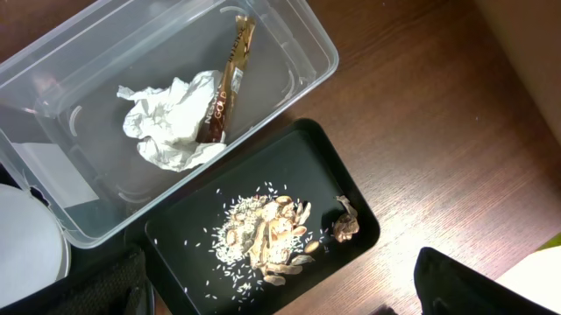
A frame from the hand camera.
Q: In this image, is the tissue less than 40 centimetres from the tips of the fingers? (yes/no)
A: Yes.
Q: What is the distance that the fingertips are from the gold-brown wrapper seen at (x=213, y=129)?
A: ~25.6 centimetres.
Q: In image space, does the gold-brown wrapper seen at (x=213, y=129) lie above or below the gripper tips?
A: Above.
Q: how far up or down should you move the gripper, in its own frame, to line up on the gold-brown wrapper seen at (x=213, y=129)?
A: Down: 3.8 centimetres.
